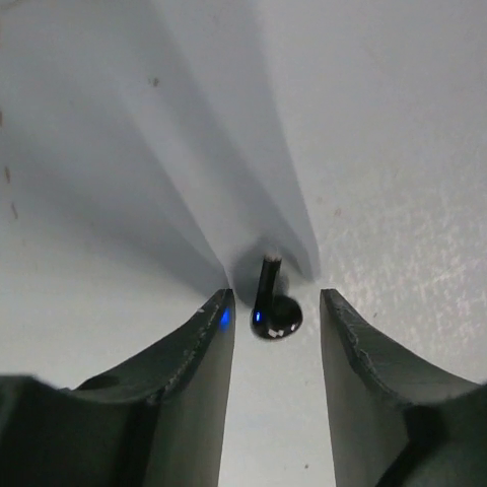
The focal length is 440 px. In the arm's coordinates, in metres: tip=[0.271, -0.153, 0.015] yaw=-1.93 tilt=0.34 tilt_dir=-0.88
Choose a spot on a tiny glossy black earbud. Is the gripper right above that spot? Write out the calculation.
Tiny glossy black earbud: at (276, 314)
Where the gripper would land: (275, 297)
Gap right in the picture ~ 0.000 m
Gap up in the picture ~ -0.005 m
Picture right, in the arm's axes = (cos(yaw), sin(yaw)) = (cos(-1.93), sin(-1.93)) = (-0.352, -0.936)
Picture up, in the arm's axes = (-sin(yaw), cos(yaw)) = (0.936, -0.352)
Move = gap right * picture right + gap up * picture up = 0.000 * (-0.352, -0.936) + (-0.005) * (0.936, -0.352) = (-0.005, 0.002) m
New position = tip + move = (0.271, -0.153) + (-0.005, 0.002) = (0.266, -0.151) m
Length of the move = sqrt((-0.005)**2 + 0.002**2) = 0.005 m
Lined up (within 0.02 m)? 0.005 < 0.02, so yes
